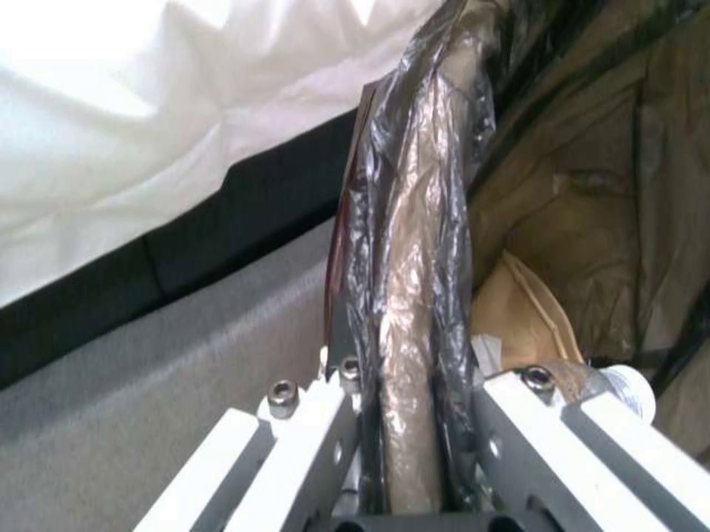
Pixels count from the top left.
Question: Quick one: depth of the dark liner seen at (414, 244) in cm? Number only.
Answer: 10.7

Question: Tell me the distance from the viewpoint to the spot at pixel (293, 360). Measure in cm. Number only.
Answer: 38.3

Question: The spot at pixel (563, 200): less than 10 centimeters from camera? (yes/no)
Answer: No

